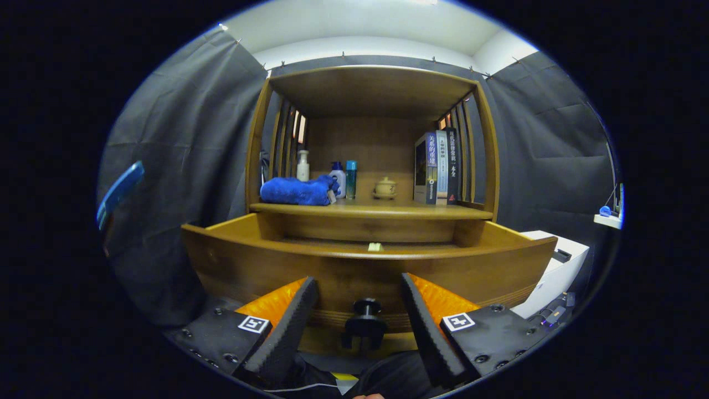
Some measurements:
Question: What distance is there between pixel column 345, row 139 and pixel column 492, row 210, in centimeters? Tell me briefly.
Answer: 56.0 cm

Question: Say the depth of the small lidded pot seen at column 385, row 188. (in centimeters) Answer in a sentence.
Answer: The depth is 57.8 cm.

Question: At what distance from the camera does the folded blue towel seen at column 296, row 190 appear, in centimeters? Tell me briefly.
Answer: Looks like 37.4 cm.

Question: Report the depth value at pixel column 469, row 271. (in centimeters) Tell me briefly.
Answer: Somewhere near 14.4 cm.

